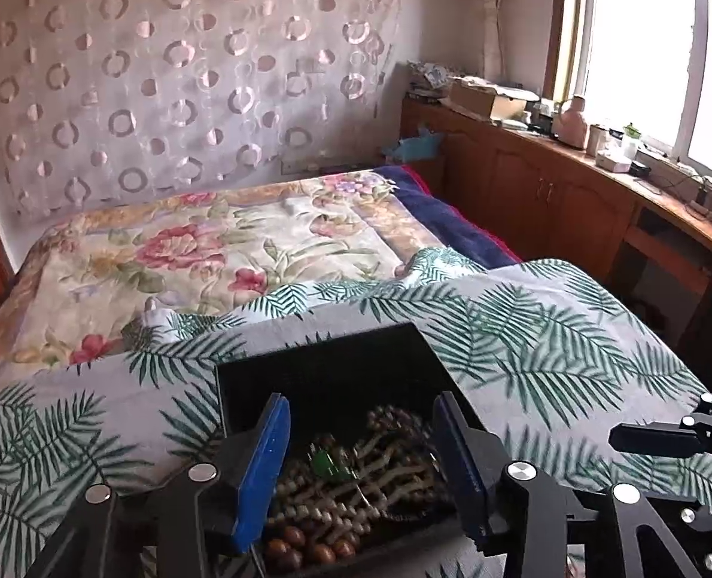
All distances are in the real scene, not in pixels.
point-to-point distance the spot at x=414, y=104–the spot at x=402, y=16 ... 22.6 inches
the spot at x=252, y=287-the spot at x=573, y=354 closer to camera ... the spot at x=573, y=354
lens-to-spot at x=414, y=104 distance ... 76.8 inches
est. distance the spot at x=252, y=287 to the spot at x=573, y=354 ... 26.6 inches
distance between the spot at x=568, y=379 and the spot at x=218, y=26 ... 77.7 inches
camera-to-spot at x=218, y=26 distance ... 54.5 inches
